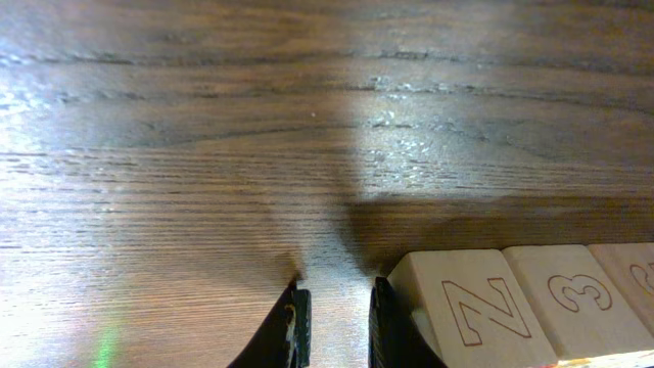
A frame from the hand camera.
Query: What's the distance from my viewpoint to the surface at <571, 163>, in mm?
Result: 67 millimeters
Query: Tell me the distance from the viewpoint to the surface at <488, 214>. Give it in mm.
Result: 78 millimeters
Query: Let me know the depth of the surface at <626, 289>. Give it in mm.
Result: 89 millimeters
